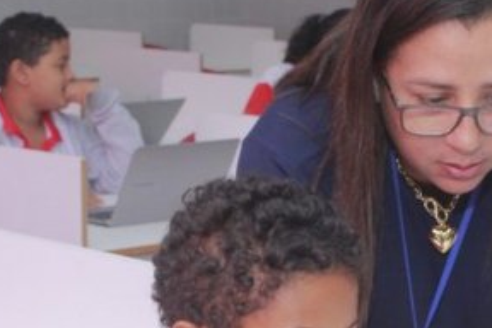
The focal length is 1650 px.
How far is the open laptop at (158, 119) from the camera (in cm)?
534.8
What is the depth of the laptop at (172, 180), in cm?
420.3
